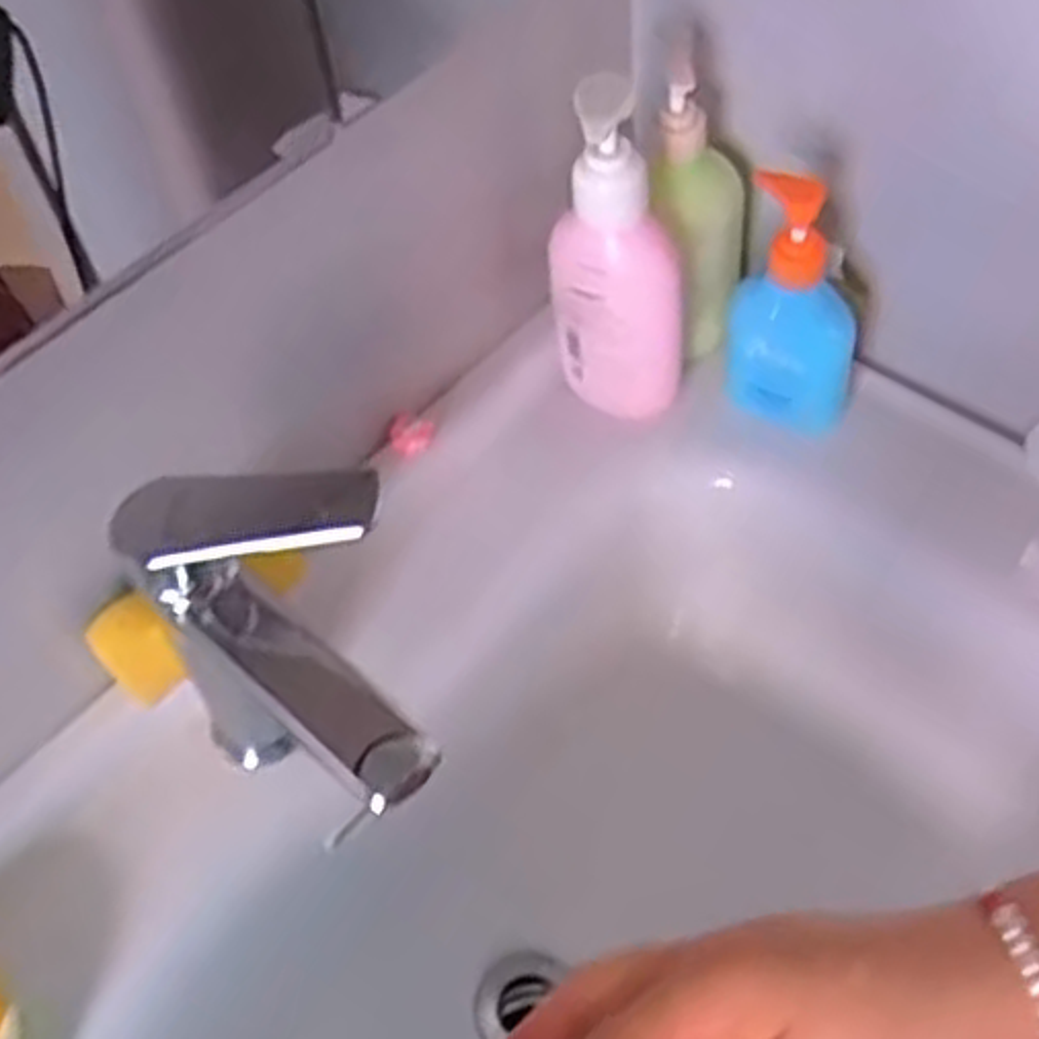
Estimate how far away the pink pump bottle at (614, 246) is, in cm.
69.8
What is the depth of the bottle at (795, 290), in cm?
71.9
